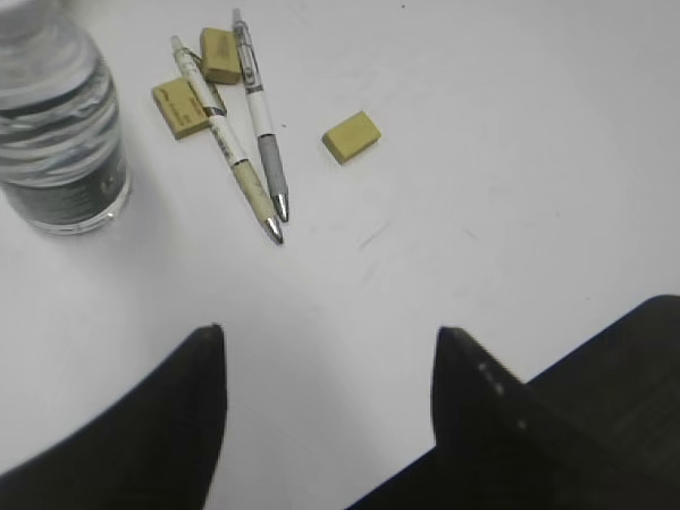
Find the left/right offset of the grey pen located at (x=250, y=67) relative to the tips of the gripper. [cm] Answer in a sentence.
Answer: The left-right offset of the grey pen located at (x=250, y=67) with respect to the end effector is 4.6 centimetres to the left.
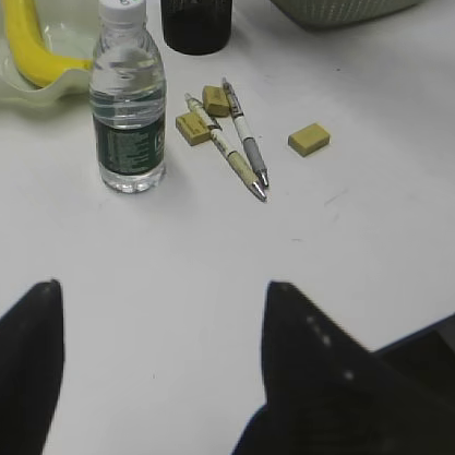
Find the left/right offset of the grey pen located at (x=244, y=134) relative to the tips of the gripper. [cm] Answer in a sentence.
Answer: The left-right offset of the grey pen located at (x=244, y=134) with respect to the end effector is 8.3 centimetres to the right.
